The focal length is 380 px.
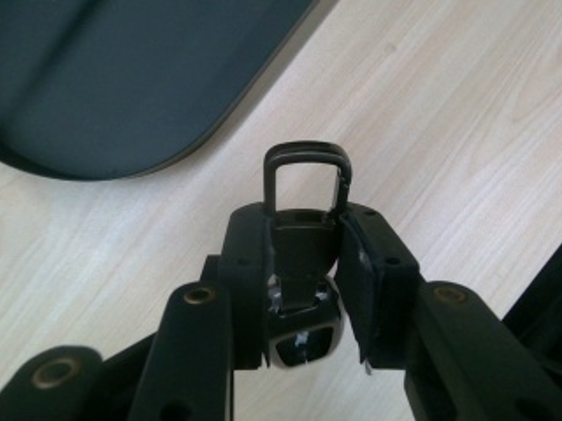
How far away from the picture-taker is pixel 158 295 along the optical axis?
198mm

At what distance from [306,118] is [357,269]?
0.130 m

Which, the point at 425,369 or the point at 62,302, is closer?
the point at 425,369

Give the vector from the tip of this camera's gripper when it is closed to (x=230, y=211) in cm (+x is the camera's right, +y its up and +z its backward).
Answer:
(-3.2, 0.7, -8.6)

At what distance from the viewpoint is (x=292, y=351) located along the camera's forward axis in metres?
0.102

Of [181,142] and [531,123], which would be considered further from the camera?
[531,123]

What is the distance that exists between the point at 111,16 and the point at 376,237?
0.576 feet

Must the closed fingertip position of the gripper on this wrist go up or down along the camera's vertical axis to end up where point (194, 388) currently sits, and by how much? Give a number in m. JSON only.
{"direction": "down", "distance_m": 0.016}

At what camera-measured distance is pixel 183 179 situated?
0.195 metres

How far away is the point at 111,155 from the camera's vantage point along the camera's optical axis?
0.622 ft

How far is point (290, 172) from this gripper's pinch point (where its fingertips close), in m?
0.093

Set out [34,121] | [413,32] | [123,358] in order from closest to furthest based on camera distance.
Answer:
[123,358], [34,121], [413,32]

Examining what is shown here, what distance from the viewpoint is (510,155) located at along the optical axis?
0.720 feet

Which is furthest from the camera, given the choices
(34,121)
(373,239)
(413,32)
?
(413,32)

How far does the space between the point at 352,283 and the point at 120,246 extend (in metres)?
0.142

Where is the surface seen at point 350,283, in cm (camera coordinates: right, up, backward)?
(1.7, -1.8, -9.2)

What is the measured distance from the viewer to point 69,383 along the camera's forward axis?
0.052 metres

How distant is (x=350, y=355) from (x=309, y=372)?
0.025 meters

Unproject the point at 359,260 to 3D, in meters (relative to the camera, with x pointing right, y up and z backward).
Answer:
(0.018, -0.011, -0.087)

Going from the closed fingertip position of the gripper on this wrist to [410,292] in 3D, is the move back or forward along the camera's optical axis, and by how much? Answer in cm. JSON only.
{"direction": "back", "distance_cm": 3.6}

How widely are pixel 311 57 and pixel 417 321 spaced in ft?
0.531

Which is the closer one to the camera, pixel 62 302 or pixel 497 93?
pixel 62 302

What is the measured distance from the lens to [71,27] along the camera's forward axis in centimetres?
18.1

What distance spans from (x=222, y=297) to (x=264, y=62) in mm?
146

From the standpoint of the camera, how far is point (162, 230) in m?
0.196

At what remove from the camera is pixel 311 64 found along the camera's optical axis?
0.656ft

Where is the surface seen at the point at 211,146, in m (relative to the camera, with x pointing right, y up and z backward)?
(-0.036, 0.033, -0.196)
